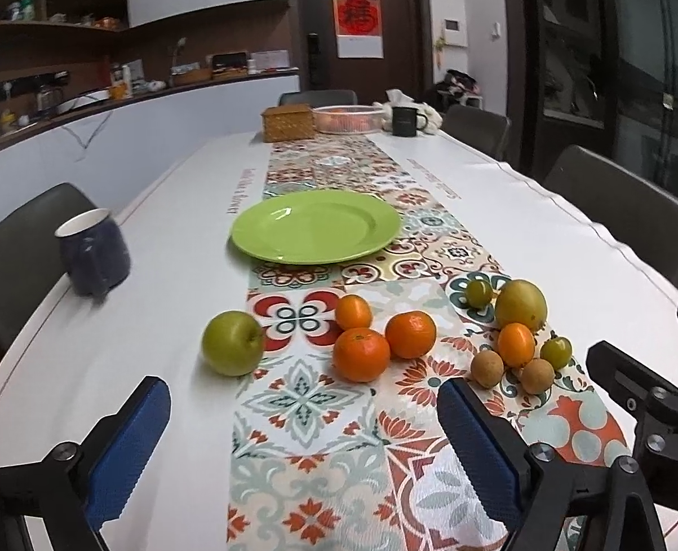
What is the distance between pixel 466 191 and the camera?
1.987 ft

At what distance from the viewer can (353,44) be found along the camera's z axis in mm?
2140

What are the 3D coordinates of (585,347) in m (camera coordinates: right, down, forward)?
(0.238, 0.066, 0.266)

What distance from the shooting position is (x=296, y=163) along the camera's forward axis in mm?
780

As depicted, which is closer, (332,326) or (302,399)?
(302,399)

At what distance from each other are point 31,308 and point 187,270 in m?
0.26

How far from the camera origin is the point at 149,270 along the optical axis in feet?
1.30

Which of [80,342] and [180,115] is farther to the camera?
[180,115]

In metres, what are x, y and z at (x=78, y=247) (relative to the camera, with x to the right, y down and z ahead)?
(-0.290, -0.033, 0.307)

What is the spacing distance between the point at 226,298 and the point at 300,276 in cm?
8.3

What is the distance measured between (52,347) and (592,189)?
879 millimetres

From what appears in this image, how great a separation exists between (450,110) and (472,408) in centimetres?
126.0

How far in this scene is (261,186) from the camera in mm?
644

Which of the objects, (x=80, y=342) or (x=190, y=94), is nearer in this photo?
(x=80, y=342)

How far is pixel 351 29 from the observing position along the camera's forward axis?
2077 millimetres

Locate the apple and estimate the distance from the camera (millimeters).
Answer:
[232,341], 233 millimeters

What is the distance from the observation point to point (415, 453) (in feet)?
0.65

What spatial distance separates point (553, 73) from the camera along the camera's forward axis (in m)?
2.08
